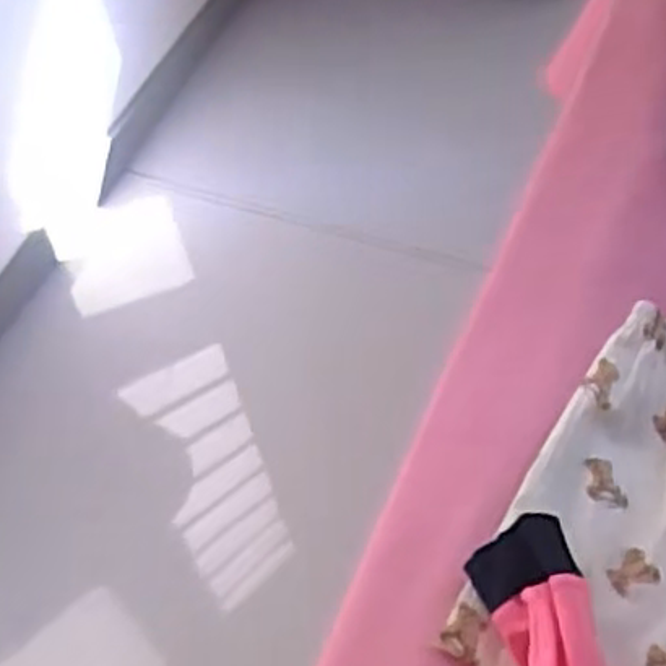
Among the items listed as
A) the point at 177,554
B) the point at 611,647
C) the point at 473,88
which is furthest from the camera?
the point at 177,554

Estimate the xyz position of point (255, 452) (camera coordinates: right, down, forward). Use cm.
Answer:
(-15.3, 24.3, 225.3)

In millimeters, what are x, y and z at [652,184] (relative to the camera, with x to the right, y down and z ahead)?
(249, -116, 831)

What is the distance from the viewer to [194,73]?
1561mm

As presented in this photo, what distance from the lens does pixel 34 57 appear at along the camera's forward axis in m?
1.321

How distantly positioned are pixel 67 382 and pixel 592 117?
0.924 m

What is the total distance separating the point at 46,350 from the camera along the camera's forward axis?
1507 mm

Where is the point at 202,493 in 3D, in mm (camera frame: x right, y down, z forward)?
(-245, 306, 2124)

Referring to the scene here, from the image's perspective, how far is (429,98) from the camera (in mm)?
1543

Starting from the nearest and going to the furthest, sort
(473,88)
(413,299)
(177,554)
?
(473,88), (413,299), (177,554)

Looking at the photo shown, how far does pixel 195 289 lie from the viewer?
180.1 cm

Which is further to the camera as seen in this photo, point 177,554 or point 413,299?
point 177,554

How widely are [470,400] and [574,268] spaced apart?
13.8 centimetres

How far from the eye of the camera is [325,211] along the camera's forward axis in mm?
1575

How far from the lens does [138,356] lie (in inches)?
66.84

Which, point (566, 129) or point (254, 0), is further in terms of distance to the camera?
point (254, 0)

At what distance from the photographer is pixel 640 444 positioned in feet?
2.300

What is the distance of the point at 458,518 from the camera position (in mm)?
679

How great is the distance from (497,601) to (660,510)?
0.119 m

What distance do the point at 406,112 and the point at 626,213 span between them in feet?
2.511

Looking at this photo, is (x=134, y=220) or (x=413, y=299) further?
(x=413, y=299)

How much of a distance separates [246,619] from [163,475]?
0.778 meters

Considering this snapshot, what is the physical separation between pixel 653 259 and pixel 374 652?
357mm
